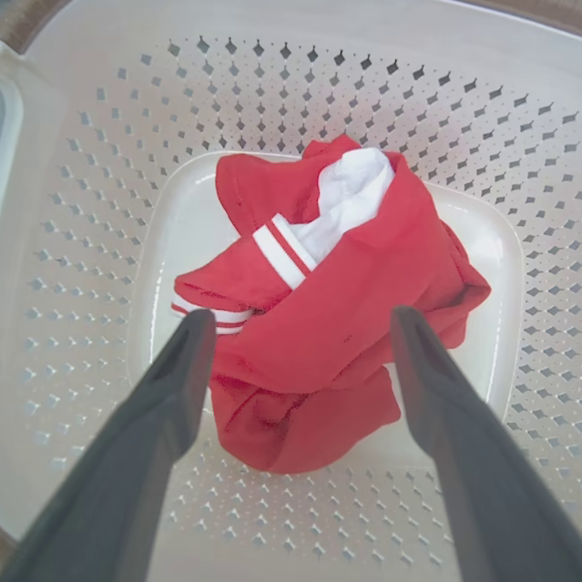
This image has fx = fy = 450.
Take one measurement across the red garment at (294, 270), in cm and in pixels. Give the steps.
True size ≈ 19.6 cm
Edge pixels: (222, 158), (391, 421)
Apparent size = √((391 - 222)² + (421 - 158)²) = 313 px
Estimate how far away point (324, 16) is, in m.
0.193
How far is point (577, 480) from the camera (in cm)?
22.3
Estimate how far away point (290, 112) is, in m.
0.260
